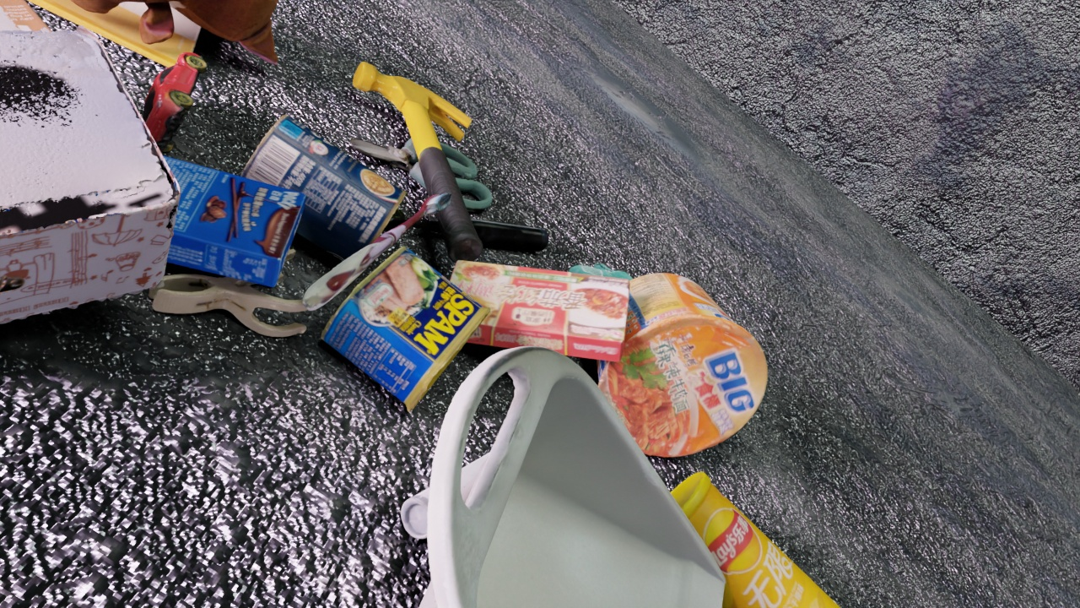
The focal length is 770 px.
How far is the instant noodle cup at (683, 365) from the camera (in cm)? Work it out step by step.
Edges: (674, 273), (674, 457)
Physical span across the view ≈ 17.0 cm
Apparent span = 457 − 273 = 184 px
Depth = focal length × physical span ÷ apparent span = 770 × 17.0 ÷ 184 = 71.1 cm
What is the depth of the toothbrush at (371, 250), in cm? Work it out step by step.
Edges: (304, 306), (445, 193)
Physical span across the view ≈ 13.3 cm
Apparent span = √((445 − 304)² + (306 − 193)²) = 181 px
Depth = focal length × physical span ÷ apparent span = 770 × 13.3 ÷ 181 = 56.6 cm
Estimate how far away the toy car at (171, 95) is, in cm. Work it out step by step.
Edges: (197, 54), (155, 140)
Physical span across the view ≈ 7.5 cm
Apparent span = √((197 − 155)² + (140 − 54)²) = 96 px
Depth = focal length × physical span ÷ apparent span = 770 × 7.5 ÷ 96 = 60.2 cm
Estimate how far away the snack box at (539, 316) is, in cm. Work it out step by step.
Edges: (450, 280), (628, 304)
Physical span across the view ≈ 15.0 cm
Apparent span = √((628 − 450)² + (304 − 280)²) = 180 px
Depth = focal length × physical span ÷ apparent span = 770 × 15.0 ÷ 180 = 64.2 cm
